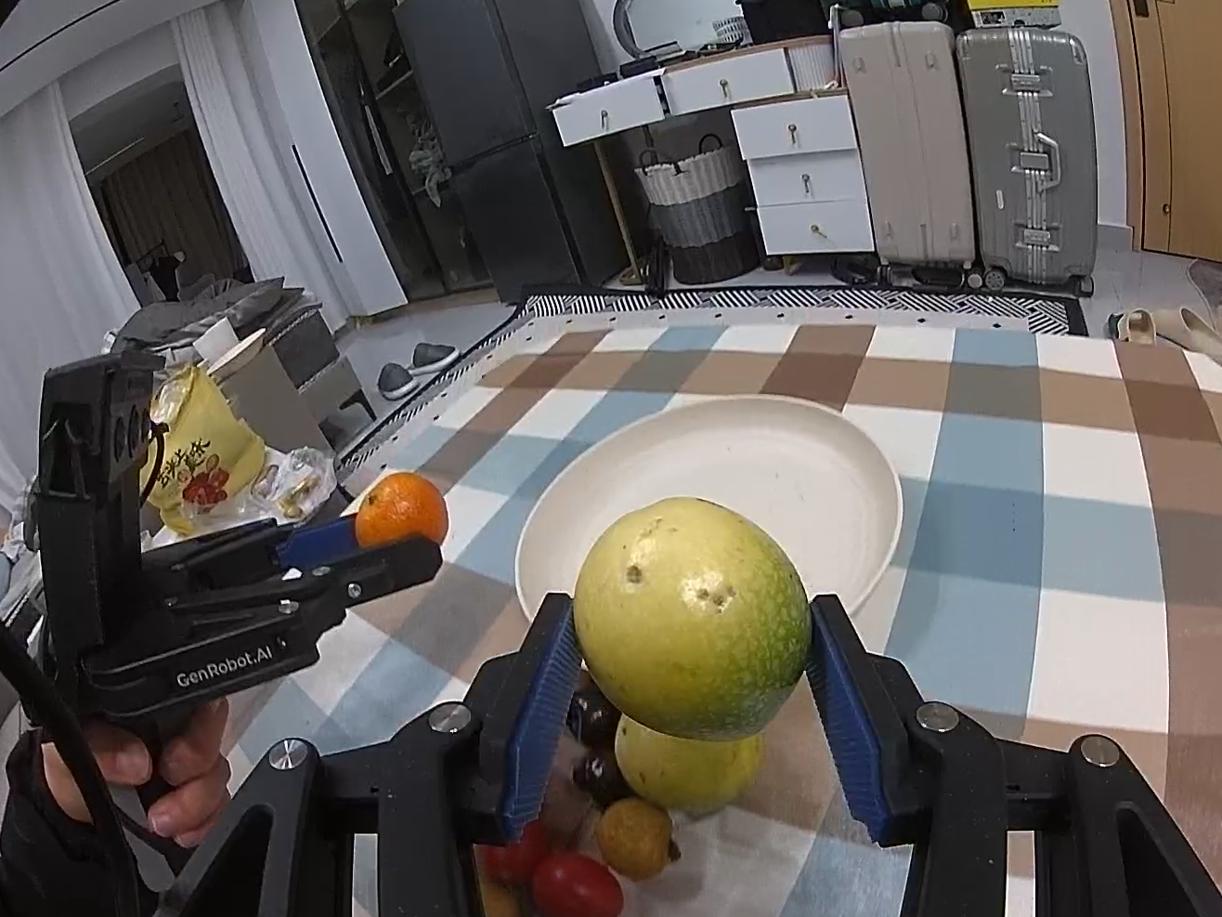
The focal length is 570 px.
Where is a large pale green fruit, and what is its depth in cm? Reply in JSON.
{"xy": [692, 610], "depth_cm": 9.9}
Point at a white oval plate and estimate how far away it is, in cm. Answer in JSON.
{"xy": [780, 460], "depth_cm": 32.9}
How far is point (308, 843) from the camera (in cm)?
5.0
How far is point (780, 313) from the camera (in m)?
1.584
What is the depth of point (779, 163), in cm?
149.1
